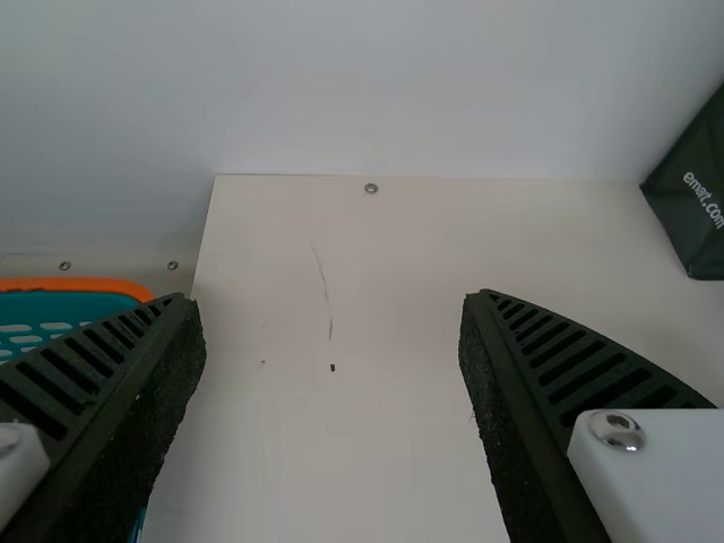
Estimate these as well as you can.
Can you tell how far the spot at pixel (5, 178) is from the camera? about 47.4 cm
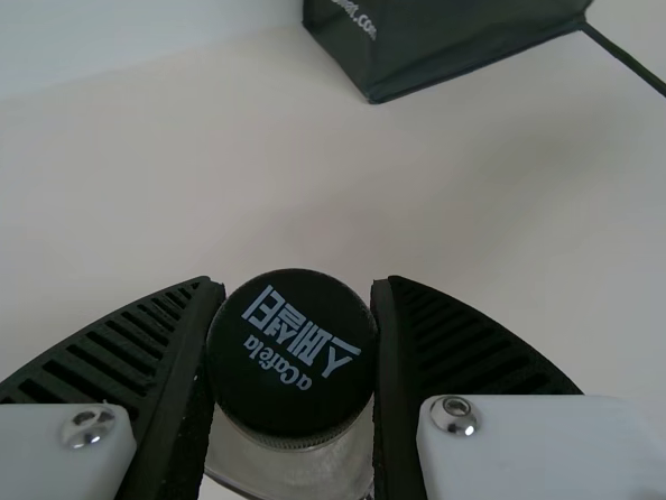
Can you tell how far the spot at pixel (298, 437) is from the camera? about 9.1 cm
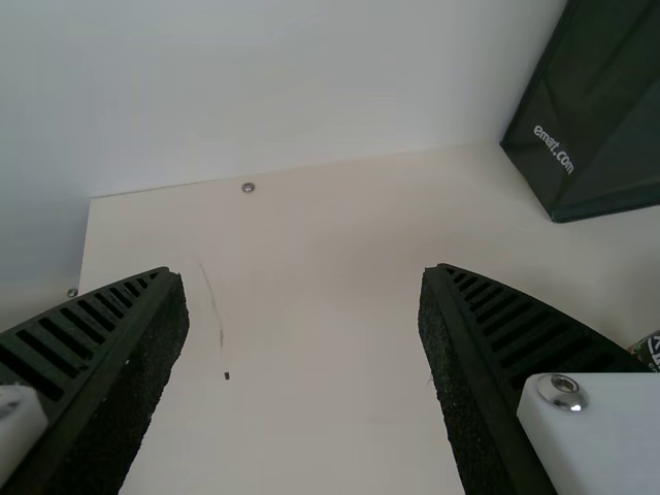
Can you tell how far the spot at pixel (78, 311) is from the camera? about 9.2 cm
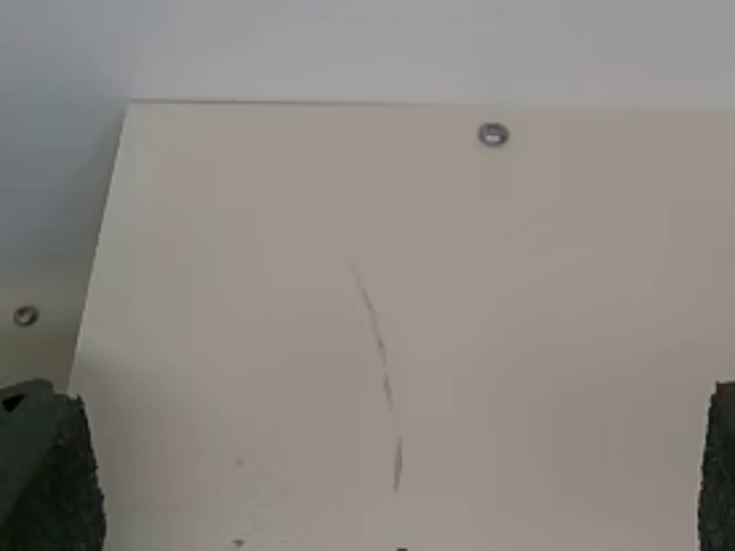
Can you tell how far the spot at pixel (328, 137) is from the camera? about 48.0 cm
